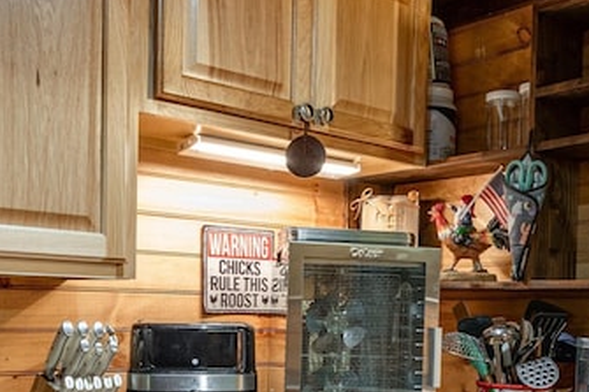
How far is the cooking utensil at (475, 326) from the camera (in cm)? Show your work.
Edges: (456, 324), (492, 325)
Actual span: about 9.1 cm
Span in the image = sqrt((492 - 456)^2 + (325 - 324)^2) = 36 px
Focal length: about 780 px
Depth = focal length * actual span / span in the image = 780 * 9.1 / 36 = 197.2 cm
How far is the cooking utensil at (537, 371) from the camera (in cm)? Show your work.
Edges: (516, 373), (559, 373)
Actual span: about 10.1 cm
Span in the image = 559 - 516 = 43 px
Depth = focal length * actual span / span in the image = 780 * 10.1 / 43 = 183.2 cm
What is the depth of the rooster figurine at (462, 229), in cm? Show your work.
Edges: (472, 195), (472, 272)
Actual span: about 19.8 cm
Span in the image = 272 - 195 = 77 px
Depth = focal length * actual span / span in the image = 780 * 19.8 / 77 = 200.6 cm
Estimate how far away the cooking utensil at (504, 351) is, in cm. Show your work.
Edges: (503, 318), (497, 383)
Actual span: about 15.0 cm
Span in the image = sqrt((503 - 497)^2 + (383 - 318)^2) = 65 px
Depth = focal length * actual span / span in the image = 780 * 15.0 / 65 = 180.0 cm
